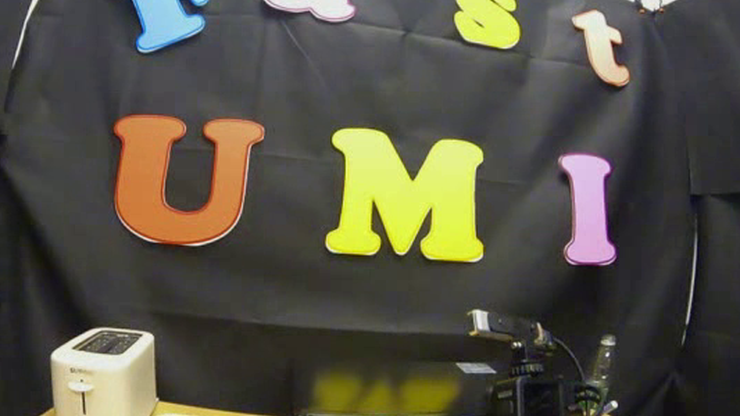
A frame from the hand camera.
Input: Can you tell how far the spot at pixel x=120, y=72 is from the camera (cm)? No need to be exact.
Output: 80 cm
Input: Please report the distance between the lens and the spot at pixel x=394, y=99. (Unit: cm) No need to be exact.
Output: 94 cm
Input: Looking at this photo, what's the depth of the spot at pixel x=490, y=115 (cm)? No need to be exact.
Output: 99 cm
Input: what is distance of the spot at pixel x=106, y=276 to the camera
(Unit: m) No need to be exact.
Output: 0.72 m
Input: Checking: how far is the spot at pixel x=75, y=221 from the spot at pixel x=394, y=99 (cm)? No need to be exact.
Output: 72 cm
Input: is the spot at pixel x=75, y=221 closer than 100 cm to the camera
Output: yes
